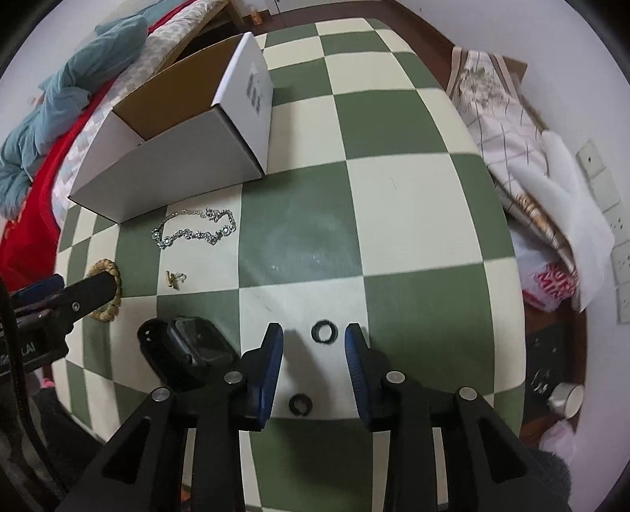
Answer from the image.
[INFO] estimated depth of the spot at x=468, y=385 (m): 0.106
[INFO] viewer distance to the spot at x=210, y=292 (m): 0.152
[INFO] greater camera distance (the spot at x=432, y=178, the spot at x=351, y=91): spot at x=351, y=91
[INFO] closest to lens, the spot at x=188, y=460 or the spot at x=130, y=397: spot at x=188, y=460
